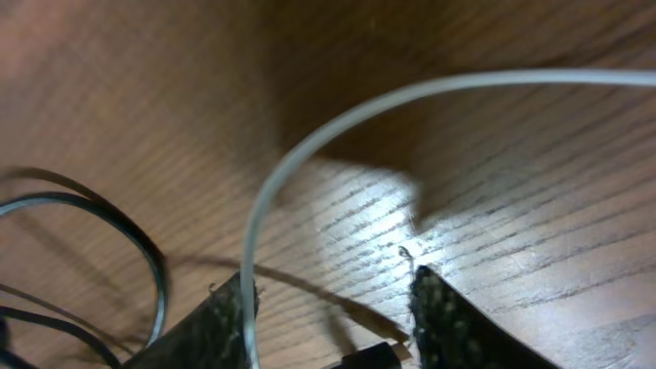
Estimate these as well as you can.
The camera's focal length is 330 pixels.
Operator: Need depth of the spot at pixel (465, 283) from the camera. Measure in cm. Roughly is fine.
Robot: 12
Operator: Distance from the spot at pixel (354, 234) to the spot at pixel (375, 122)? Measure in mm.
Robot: 41
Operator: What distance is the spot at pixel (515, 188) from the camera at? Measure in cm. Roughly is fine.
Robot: 10
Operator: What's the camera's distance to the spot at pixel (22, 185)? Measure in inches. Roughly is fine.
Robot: 6
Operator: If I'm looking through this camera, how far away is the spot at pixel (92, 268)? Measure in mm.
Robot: 156
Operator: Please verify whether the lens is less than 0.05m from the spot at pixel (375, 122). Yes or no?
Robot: no
